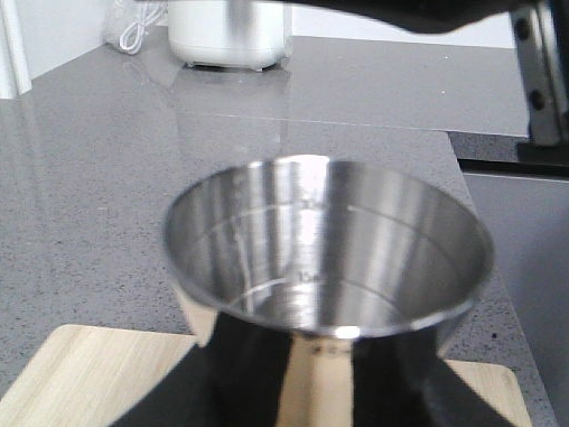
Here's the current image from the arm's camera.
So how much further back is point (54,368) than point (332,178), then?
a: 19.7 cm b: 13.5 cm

a: 19.7 cm

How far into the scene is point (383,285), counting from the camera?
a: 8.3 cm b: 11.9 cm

b: 11.9 cm

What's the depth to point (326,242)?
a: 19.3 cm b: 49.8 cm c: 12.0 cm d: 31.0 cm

c: 12.0 cm

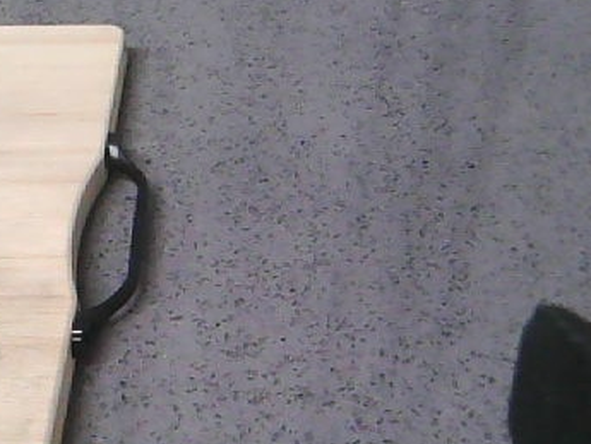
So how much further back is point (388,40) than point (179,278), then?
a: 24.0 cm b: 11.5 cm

b: 11.5 cm

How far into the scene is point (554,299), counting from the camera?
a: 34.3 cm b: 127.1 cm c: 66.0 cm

a: 34.3 cm

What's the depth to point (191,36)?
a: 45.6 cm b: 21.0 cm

a: 45.6 cm

